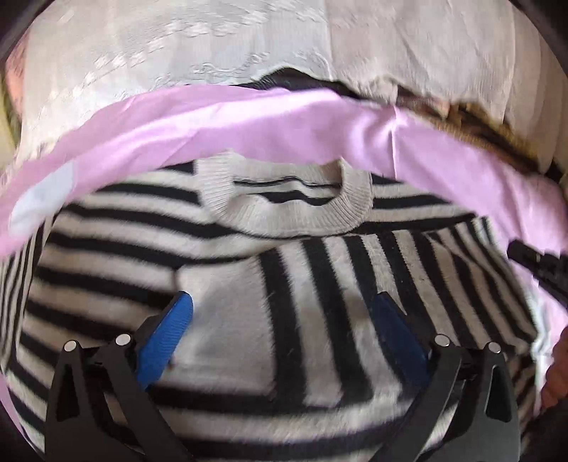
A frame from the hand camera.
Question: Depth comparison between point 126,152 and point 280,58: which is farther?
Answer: point 280,58

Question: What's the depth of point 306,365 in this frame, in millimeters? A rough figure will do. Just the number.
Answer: 91

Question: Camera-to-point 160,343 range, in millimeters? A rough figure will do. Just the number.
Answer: 72

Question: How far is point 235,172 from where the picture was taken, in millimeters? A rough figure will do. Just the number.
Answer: 182

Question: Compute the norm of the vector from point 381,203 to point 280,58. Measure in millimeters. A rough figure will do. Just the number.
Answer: 381

